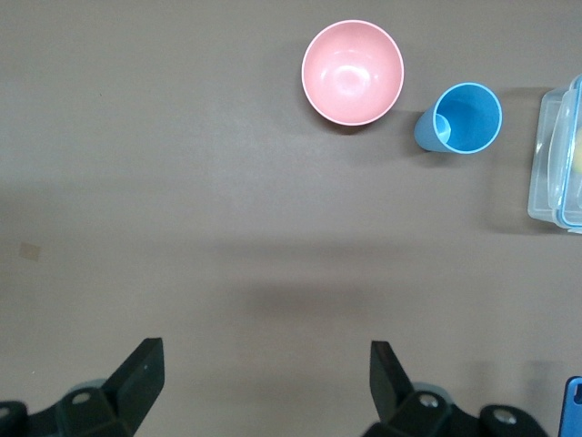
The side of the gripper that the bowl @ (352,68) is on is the right.
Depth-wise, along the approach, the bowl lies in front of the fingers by 36.2 centimeters.
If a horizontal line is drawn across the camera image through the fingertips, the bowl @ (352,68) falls above it.
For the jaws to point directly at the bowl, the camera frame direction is up.
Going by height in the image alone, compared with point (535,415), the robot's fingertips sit higher.
